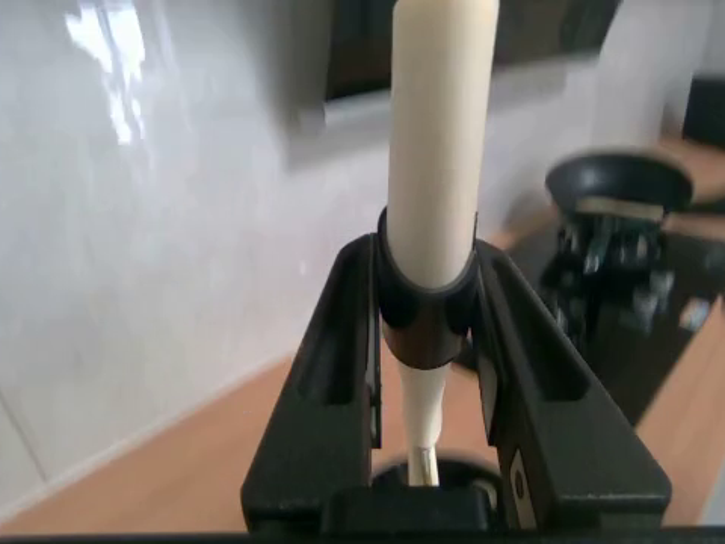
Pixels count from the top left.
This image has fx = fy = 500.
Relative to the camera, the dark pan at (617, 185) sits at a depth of 103 cm.
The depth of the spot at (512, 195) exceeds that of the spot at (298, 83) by 42 cm.
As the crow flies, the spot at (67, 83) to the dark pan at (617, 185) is 100 cm.
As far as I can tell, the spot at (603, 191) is 105 cm from the camera.
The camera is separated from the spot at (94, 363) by 61 cm.
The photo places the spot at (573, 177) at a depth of 104 cm.
